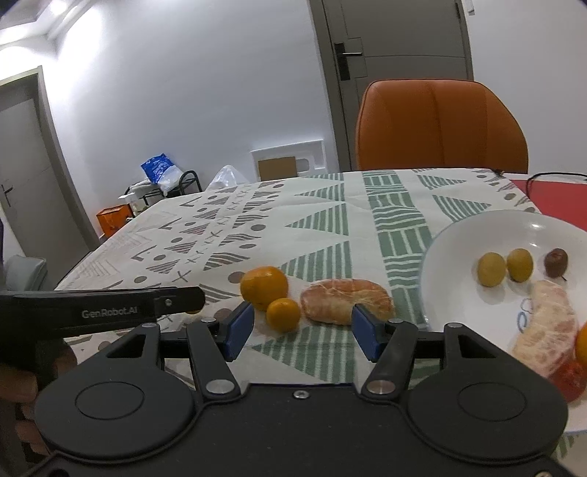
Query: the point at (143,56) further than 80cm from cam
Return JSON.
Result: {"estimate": true}
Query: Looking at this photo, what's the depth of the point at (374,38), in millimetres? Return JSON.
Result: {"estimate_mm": 1160}
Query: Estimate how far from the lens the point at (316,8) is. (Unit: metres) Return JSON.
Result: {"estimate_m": 1.112}
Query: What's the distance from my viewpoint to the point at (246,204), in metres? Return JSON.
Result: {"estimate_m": 0.405}
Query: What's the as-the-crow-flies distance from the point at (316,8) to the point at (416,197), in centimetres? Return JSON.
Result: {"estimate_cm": 147.8}
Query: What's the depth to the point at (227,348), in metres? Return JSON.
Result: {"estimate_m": 0.090}
